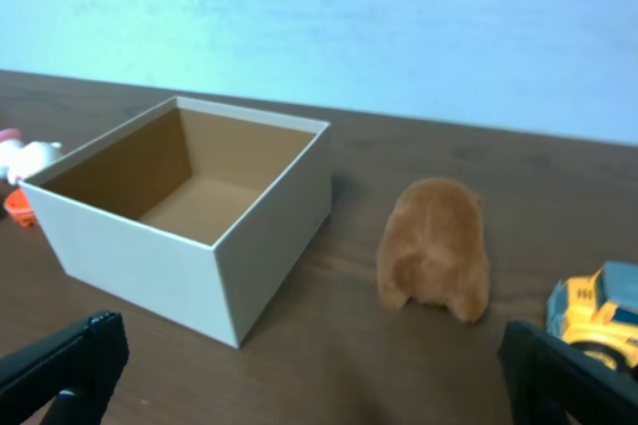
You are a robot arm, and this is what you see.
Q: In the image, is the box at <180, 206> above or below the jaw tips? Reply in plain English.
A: In the image, the box at <180, 206> is above the jaw tips.
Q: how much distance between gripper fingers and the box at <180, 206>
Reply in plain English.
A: It measures 37.0 centimeters.
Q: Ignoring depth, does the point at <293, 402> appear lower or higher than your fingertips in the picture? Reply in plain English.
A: The point at <293, 402> is lower in the picture.
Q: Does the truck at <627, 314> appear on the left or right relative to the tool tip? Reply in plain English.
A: Going by the photo, right.
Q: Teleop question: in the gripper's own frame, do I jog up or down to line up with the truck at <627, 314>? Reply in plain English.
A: You'd move down.
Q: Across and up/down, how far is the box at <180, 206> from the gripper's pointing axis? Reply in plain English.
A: It's 14.3 centimeters left and 11.6 centimeters down in the gripper's frame.
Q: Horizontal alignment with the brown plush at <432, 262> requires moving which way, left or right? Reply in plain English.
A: Right!
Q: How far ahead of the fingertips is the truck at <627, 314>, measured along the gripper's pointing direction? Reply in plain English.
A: Approximately 12.2 centimeters.
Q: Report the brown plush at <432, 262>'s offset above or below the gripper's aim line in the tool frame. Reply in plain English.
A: Go 8.8 centimeters down.
